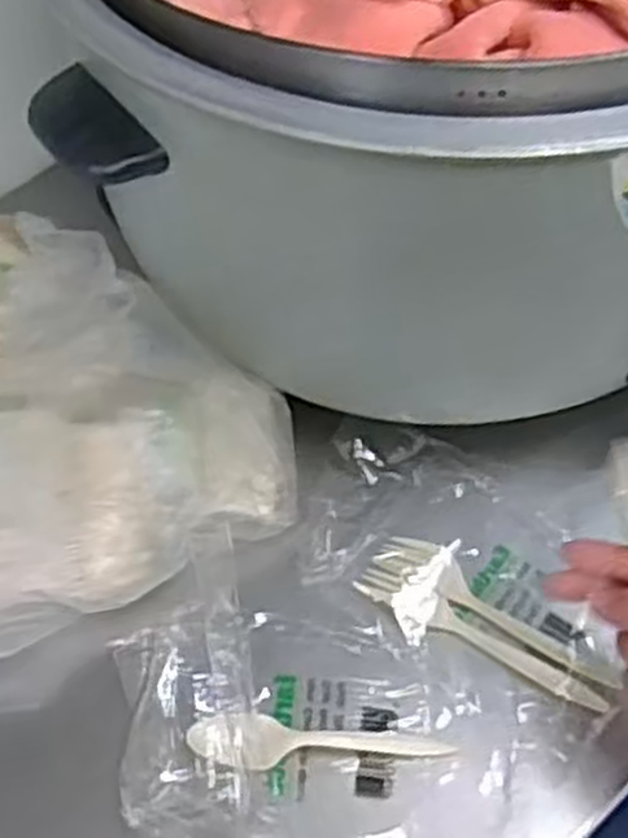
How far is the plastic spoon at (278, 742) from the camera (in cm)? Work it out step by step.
Edge pixels: (188, 747), (456, 747)
Real size parallel to the image plane ≈ 14.1 cm
Size in the image = 456 - 188 = 268 px
Focal length ≈ 990 px
Depth = focal length * real size / size in the image = 990 * 14.1 / 268 = 52.1 cm
